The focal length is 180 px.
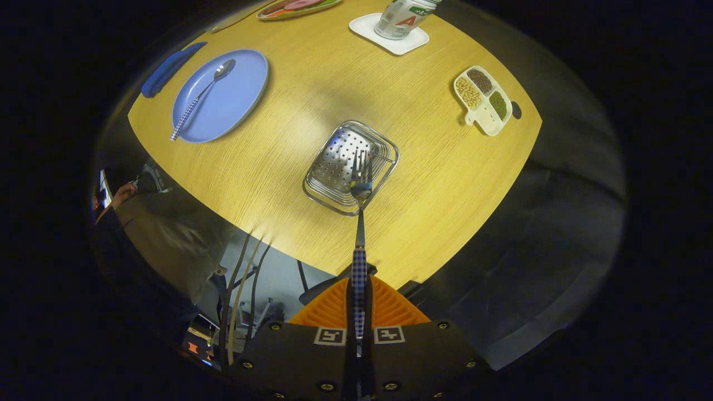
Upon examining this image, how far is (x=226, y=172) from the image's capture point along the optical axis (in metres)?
0.239

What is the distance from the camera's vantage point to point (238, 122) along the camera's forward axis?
0.187 meters

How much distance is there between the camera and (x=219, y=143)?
21.5 cm

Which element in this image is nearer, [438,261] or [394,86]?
[394,86]

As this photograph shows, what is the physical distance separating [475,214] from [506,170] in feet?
0.514

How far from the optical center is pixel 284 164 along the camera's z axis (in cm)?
25.7

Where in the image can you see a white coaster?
(401, 47)

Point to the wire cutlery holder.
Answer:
(334, 159)

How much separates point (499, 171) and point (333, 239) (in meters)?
0.414

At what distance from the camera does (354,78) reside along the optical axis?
0.217m

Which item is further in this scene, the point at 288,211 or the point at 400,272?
the point at 400,272

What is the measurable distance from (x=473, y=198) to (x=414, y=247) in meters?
0.180

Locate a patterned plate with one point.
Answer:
(298, 6)

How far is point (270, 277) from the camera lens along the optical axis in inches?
43.03

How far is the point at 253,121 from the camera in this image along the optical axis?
0.216 meters

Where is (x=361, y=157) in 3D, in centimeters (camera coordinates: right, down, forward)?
(-0.1, -8.8, 26.9)

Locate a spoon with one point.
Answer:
(223, 70)

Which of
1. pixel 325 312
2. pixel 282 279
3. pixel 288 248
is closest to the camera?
pixel 325 312

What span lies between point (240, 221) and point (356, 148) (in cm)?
24.7

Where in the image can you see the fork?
(360, 223)

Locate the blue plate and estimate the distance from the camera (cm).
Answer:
(234, 106), 19.1 cm

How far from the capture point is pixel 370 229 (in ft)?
1.086

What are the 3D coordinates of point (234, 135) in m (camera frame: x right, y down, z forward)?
(-0.203, -0.132, 0.217)
